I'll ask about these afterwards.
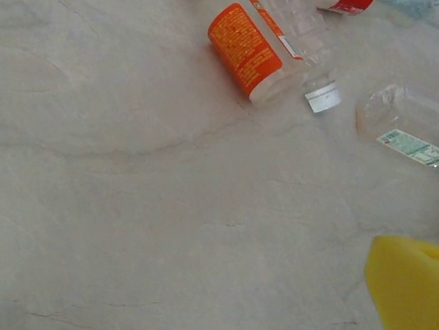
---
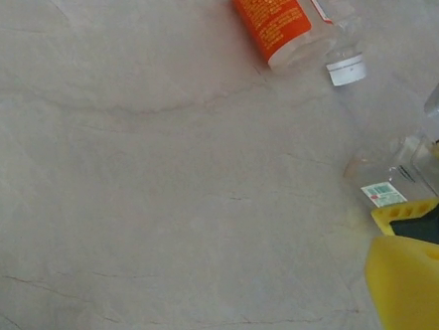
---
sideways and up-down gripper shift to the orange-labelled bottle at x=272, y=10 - right by 8.1 cm; up by 1.0 cm
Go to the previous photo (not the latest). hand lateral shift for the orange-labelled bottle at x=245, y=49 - right by 6.8 cm
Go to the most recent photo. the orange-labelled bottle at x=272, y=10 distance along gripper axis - 23.5 cm
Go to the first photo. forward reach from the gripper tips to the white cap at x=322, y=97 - 27.8 cm
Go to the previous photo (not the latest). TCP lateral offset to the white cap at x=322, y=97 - right by 15.1 cm
